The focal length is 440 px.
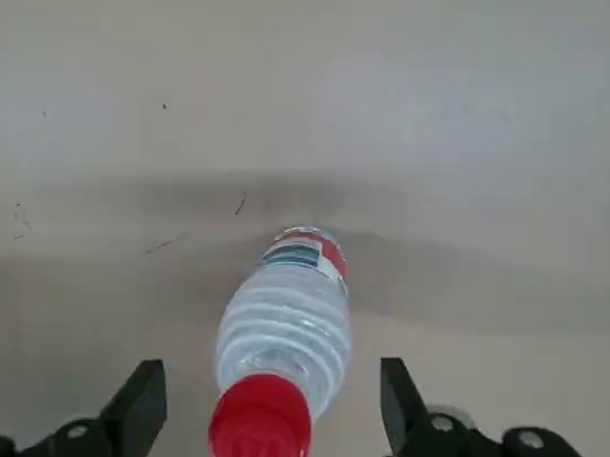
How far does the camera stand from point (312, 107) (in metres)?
0.324

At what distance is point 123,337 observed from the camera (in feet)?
1.225

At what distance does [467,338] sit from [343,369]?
0.197 m

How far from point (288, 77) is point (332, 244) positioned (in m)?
0.129

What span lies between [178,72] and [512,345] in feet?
1.092

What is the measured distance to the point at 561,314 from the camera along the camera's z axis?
333 millimetres

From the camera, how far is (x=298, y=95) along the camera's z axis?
0.323 metres

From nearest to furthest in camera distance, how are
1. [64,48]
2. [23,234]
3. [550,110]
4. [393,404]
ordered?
[393,404] < [550,110] < [64,48] < [23,234]

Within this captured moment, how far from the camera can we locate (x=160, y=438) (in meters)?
0.388

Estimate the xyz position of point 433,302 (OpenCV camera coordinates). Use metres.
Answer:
(0.100, 0.057, 0.341)

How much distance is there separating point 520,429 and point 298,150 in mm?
259

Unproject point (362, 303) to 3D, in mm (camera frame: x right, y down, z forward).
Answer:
(46, 59, 347)

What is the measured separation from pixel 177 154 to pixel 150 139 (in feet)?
0.082

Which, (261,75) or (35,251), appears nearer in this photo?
(261,75)

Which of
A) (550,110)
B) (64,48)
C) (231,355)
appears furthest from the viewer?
(64,48)

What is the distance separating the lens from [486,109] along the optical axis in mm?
312

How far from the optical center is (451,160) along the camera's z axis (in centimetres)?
32.1

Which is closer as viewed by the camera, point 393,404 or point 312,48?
point 393,404

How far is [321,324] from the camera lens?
181 mm

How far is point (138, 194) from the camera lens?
34.9 cm

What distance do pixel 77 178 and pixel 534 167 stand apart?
0.355 meters

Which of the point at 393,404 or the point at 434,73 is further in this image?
the point at 434,73

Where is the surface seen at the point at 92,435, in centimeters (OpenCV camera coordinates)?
(-4.9, 4.7, 10.0)
